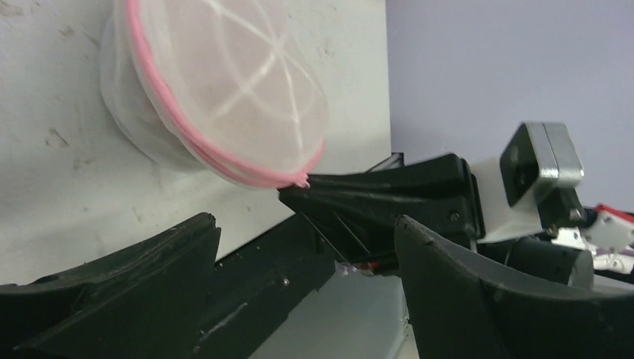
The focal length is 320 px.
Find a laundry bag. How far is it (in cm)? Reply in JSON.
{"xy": [214, 99], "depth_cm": 15.7}
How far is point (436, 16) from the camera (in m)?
0.667
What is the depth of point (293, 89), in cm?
20.3
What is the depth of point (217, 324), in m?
0.343
